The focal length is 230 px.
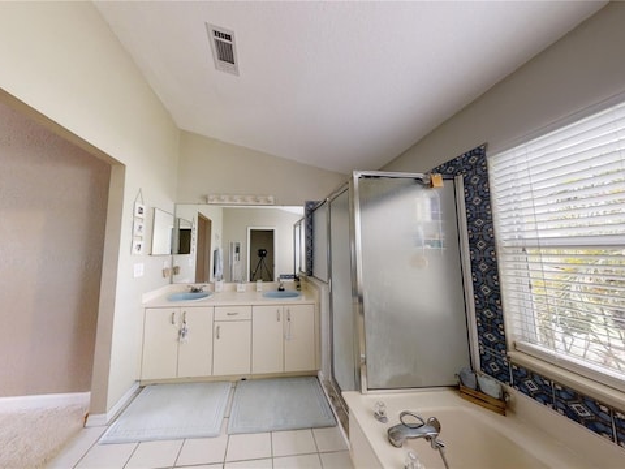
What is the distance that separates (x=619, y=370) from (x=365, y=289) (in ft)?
3.49

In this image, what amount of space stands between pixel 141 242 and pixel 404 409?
2372 millimetres

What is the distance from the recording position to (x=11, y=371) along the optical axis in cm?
151

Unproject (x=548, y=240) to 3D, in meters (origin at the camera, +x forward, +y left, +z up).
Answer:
(1.47, -1.19, -0.03)

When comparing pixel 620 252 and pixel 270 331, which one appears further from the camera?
pixel 270 331

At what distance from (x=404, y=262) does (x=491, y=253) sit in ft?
1.63

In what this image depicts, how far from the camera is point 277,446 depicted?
4.98 feet

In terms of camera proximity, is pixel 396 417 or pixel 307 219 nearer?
pixel 396 417

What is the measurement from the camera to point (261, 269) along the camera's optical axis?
114 inches

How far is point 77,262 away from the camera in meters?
1.70

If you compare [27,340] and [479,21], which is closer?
[479,21]

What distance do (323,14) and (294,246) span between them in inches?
86.9

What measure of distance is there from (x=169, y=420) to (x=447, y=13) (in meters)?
3.04

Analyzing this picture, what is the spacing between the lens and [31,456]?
1.16 meters

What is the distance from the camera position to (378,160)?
283cm

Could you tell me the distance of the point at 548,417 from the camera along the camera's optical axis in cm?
139

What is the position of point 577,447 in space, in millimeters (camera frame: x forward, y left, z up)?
(1286, -1152, -967)

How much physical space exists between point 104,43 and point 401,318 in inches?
113

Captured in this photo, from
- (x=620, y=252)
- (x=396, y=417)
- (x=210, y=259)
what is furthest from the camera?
(x=210, y=259)

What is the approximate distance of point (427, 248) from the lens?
6.04ft

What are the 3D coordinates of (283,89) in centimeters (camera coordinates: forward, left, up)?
(185, 29, 117)

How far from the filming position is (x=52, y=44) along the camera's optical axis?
1022 mm

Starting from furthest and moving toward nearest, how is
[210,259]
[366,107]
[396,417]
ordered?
[210,259] > [366,107] > [396,417]
